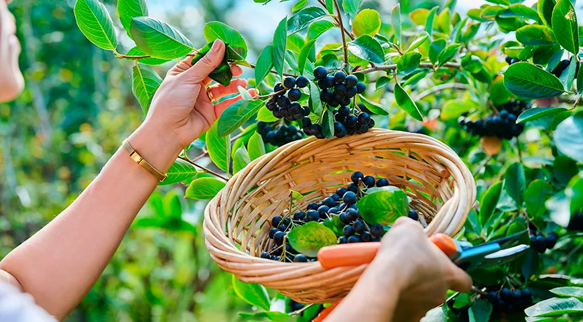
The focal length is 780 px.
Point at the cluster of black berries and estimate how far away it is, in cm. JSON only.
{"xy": [494, 125], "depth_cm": 116.0}
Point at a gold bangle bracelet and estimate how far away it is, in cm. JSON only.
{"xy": [143, 162], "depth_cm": 96.9}
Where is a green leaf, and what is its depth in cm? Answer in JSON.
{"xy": [531, 82], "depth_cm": 89.6}
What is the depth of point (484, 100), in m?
1.192
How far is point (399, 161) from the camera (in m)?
0.974
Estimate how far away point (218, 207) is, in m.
0.900
